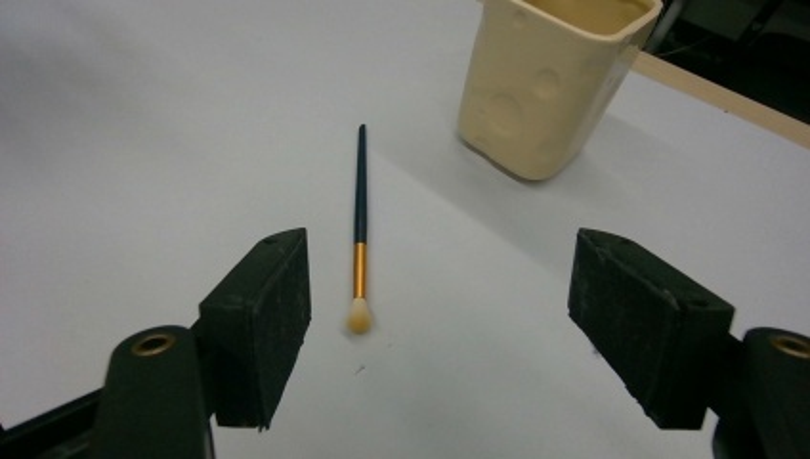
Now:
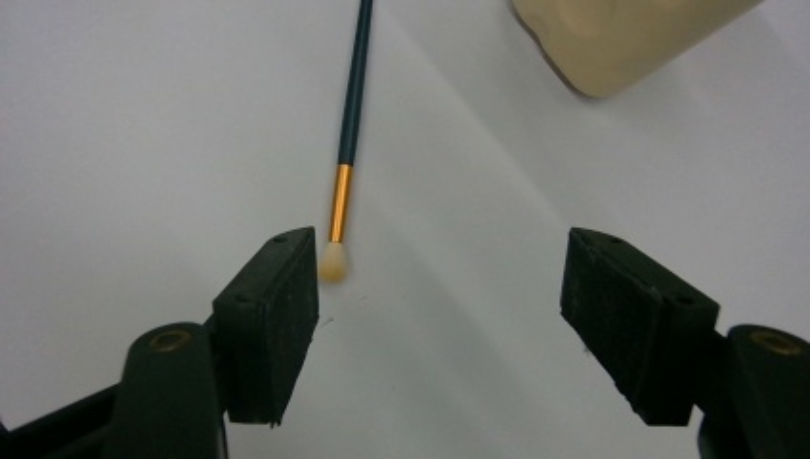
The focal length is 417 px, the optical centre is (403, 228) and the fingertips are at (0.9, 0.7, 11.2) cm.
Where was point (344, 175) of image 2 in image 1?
[360, 250]
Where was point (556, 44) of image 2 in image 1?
[498, 151]
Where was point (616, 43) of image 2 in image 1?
[533, 132]
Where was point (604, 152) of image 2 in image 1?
[560, 217]
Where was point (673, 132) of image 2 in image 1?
[608, 199]
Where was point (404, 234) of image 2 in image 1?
[415, 291]
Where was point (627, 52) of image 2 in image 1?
[543, 135]
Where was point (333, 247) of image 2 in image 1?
[358, 302]
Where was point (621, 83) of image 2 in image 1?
[550, 163]
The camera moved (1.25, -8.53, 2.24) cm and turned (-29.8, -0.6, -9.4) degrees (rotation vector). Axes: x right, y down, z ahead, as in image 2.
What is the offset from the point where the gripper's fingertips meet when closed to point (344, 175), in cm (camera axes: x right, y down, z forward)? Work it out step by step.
Same point in image 1: (360, 250)
Lens distortion: small
With the camera's turn undone = (360, 250) rotated by (29.8, 0.6, 9.4) degrees = (376, 10)
Disparity in y = 10 − 175 = -165 px
Pixels from centre = 10 − 228 = -218 px
Depth = (focal length × move down − pixels from centre × move ahead) ÷ disparity = (417 × (-8.53) − (-218) × 2.24) ÷ (-165) = (-3557.01 − (-488.32)) ÷ (-165) = -3068.69 ÷ (-165) = 18.6 cm
Right of the camera = (x − centre x) × depth ÷ focal length = (344 − 403) × 18.6 ÷ 417 = -2.6 cm
Down from the camera = (y − centre y) × depth ÷ focal length = (175 − 228) × 18.6 ÷ 417 = -2.4 cm
Offset = (right, down, depth) − fingertips = (-2.6, -2.4, 18.6) − (0.9, 0.7, 11.2) = (-3.5, -3.1, 7.4) cm
Would the fingertips close on that exact spot? no
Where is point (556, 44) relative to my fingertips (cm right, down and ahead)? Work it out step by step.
Same point in image 1: (498, 151)
Lens distortion: small
With the camera's turn undone = (498, 151) rotated by (29.8, 0.6, 9.4) degrees = (565, -100)
Disparity in y = -100 − 44 = -144 px
Pixels from centre = -100 − 228 = -328 px
Depth = (focal length × move down − pixels from centre × move ahead) ÷ disparity = (417 × (-8.53) − (-328) × 2.24) ÷ (-144) = (-3557.01 − (-734.72)) ÷ (-144) = -2822.29 ÷ (-144) = 19.6 cm
Right of the camera = (x − centre x) × depth ÷ focal length = (556 − 403) × 19.6 ÷ 417 = 7.2 cm
Down from the camera = (y − centre y) × depth ÷ focal length = (44 − 228) × 19.6 ÷ 417 = -8.6 cm
Offset = (right, down, depth) − fingertips = (7.2, -8.6, 19.6) − (0.9, 0.7, 11.2) = (6.3, -9.3, 8.4) cm
Would the fingertips close on that exact spot? no
